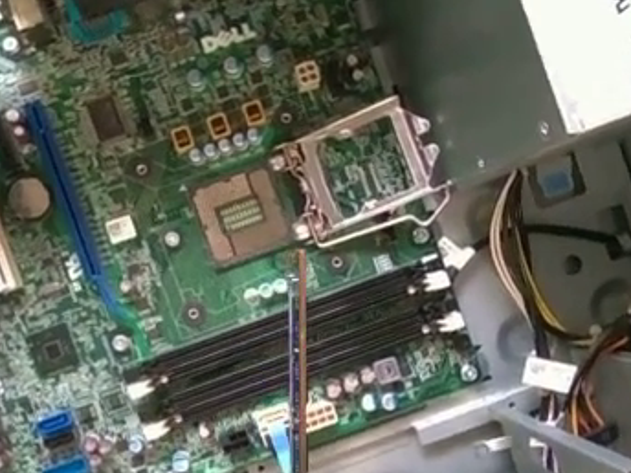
> is the processor chip near (241, 213) thinner than 3 inches across
Yep
> Tell me how far into the scene the motherboard near (107, 182) sits, measured from the camera.
14.0 inches
